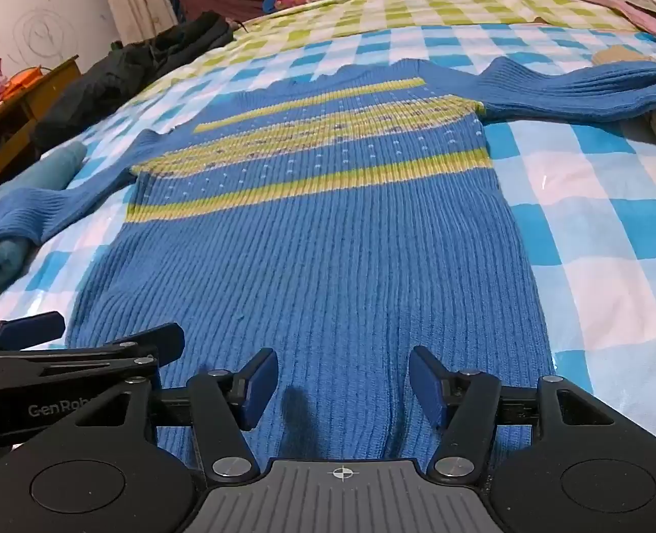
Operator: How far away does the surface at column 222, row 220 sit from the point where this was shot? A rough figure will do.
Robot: 28 centimetres
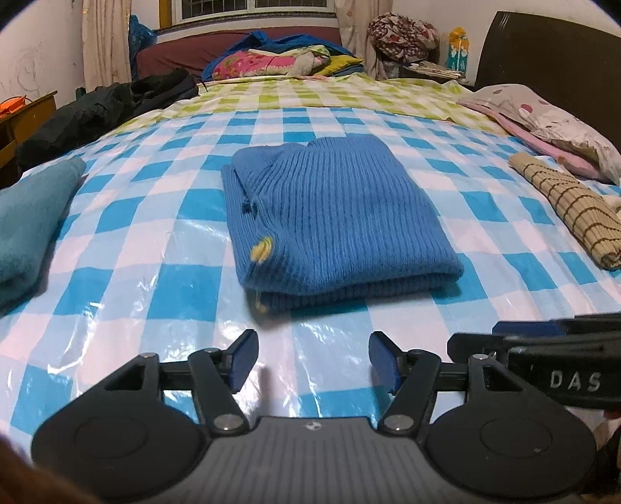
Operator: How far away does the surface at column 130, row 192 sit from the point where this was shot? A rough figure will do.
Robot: 31 centimetres
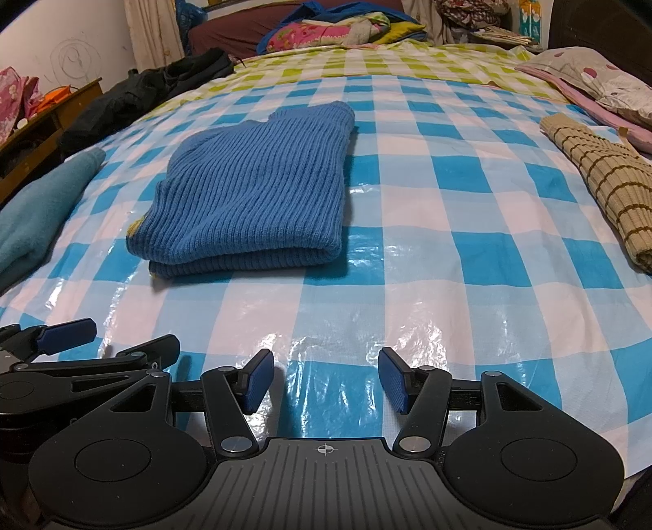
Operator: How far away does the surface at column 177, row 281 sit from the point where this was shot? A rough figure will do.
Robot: 23 centimetres
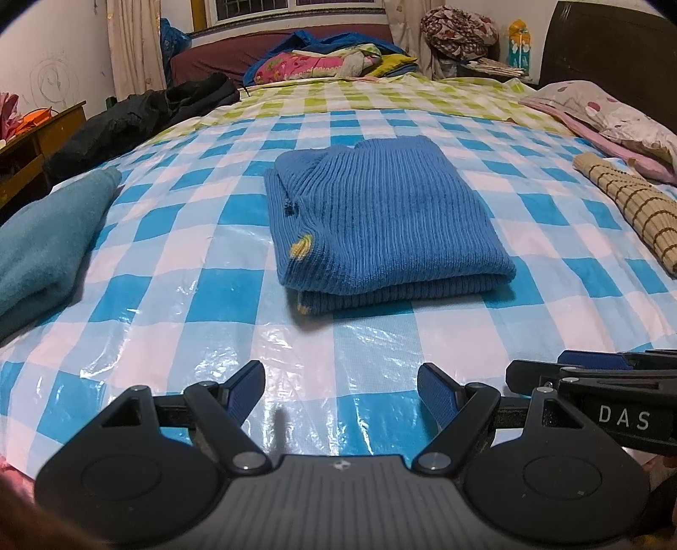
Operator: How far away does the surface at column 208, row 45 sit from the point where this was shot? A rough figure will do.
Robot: 153 centimetres
